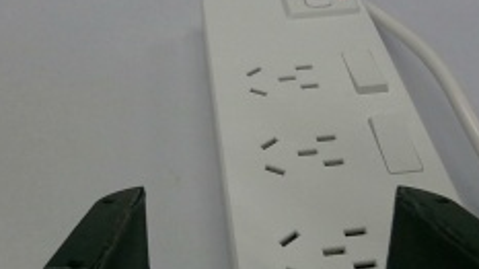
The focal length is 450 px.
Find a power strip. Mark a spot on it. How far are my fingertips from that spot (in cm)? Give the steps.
Where the fingertips would meet: at (264, 223), depth ≈ 11.2 cm
Power strip: at (325, 142), depth ≈ 18.1 cm
Ahead = object depth - fingertip depth = 18.1 - 11.2 = 6.9 cm
Right of the fingertips ≈ 3.1 cm
Down from the fingertips ≈ -2.8 cm
Distance = √(ahead² + right² + down²) = √(6.9² + 3.1² + (-2.8)²) = 8.1 cm
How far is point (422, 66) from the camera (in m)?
0.243
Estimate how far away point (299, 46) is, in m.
0.217
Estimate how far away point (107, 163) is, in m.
0.211
